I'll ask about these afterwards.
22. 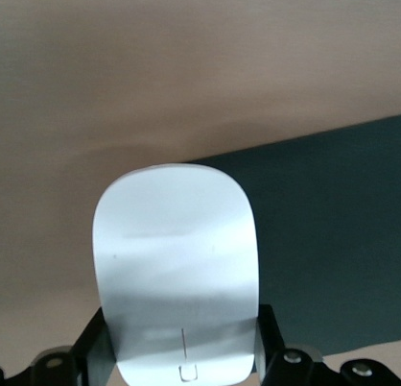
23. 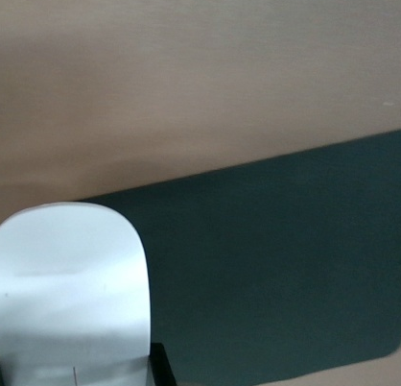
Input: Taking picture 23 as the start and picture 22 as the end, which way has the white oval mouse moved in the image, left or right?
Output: Right
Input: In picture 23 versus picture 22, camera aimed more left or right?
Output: Right
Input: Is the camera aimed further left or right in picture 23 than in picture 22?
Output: Right
